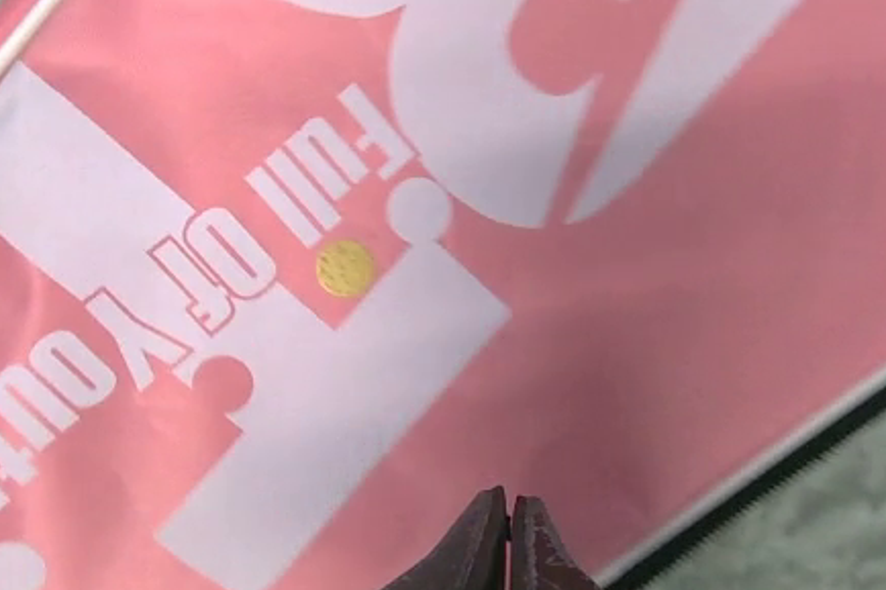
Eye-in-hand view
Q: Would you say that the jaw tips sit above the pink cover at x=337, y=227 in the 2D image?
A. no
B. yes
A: A
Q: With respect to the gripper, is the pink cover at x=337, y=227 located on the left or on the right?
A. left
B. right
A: A
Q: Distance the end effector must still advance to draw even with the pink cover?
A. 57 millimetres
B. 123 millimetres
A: A
